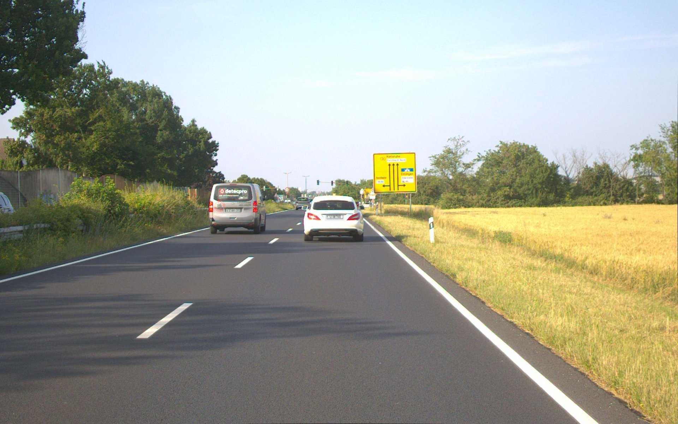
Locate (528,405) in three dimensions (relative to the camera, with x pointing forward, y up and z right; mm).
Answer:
(8627, -1401, 1365)

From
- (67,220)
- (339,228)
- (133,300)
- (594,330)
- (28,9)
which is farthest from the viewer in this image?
(28,9)

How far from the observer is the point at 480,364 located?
427 inches

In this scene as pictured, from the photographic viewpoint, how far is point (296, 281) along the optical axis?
67.3 feet

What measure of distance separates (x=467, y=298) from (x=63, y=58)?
197 ft

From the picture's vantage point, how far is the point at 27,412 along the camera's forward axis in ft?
27.4

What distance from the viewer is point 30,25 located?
245ft

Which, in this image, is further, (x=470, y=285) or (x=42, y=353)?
(x=470, y=285)

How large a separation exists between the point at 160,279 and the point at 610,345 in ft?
36.1

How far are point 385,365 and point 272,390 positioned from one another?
1.64m

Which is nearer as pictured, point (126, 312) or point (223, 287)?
point (126, 312)

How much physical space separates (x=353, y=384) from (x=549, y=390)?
1.54m

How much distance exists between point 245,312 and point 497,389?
6.32m

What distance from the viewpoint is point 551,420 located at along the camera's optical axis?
8191 millimetres

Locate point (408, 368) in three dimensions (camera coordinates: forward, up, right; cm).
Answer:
(1055, -139, 63)

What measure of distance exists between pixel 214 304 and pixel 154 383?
22.2ft

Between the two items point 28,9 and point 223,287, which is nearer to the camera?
point 223,287

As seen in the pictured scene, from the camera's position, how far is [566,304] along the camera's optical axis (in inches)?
654

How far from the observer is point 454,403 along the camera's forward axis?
878 cm

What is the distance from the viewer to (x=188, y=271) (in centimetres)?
2319

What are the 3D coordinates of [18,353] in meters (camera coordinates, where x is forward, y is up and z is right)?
(11.43, -1.37, -3.01)

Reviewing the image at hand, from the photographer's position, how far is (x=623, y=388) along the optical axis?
9.28 m

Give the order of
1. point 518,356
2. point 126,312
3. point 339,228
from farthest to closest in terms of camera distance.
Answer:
point 339,228 → point 126,312 → point 518,356
